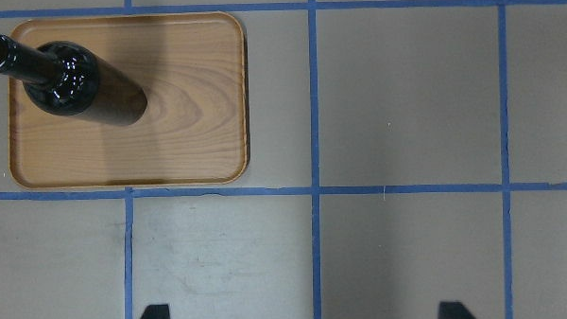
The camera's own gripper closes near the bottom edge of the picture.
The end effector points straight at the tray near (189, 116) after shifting 113mm to the left and 64mm up.
